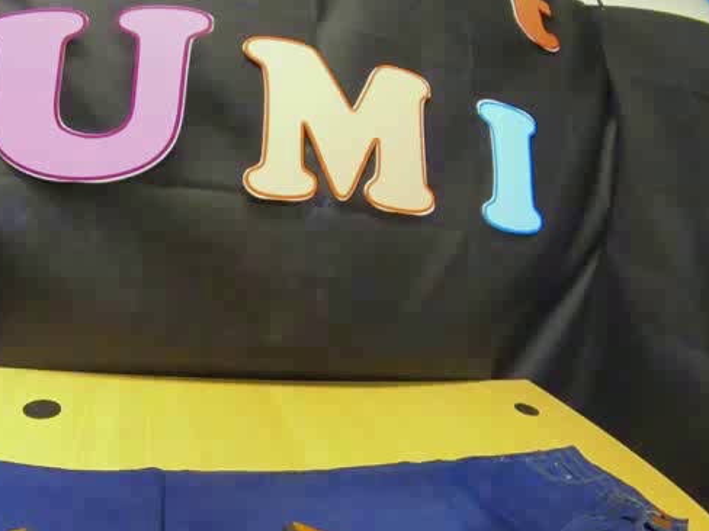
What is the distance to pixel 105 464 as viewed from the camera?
381 mm

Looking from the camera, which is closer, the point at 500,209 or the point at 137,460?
the point at 137,460

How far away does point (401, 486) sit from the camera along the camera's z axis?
470mm

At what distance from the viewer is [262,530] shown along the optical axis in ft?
1.132

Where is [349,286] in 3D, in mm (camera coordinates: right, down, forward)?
(-8, 39, 770)

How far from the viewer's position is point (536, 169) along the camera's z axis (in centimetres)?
98.0

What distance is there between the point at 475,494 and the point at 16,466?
51.4 centimetres

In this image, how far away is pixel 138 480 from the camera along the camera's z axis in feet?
1.210

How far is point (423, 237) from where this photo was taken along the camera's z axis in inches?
32.63

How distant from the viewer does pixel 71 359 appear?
0.582m

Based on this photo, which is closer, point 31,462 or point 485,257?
point 31,462

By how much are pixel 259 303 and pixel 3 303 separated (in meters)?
0.391

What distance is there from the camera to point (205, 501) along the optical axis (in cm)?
36.8

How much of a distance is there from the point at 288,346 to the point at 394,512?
38.1 cm

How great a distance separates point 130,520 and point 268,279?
46.2 cm

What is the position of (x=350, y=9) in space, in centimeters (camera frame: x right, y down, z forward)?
(5.1, -52.6, 73.9)

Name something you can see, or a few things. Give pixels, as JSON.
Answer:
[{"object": "yellow wooden table", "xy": [253, 415]}]
